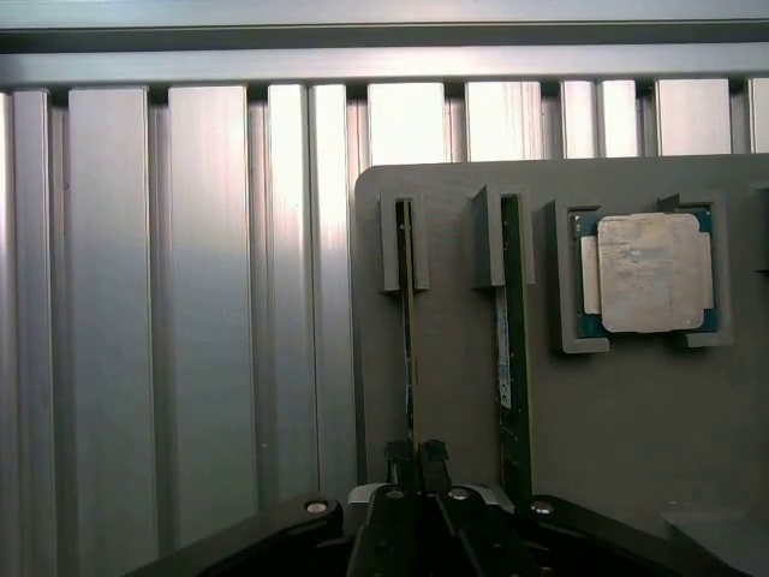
The square silver processor at (655, 267) is approximately 4.3 centimeters in width.
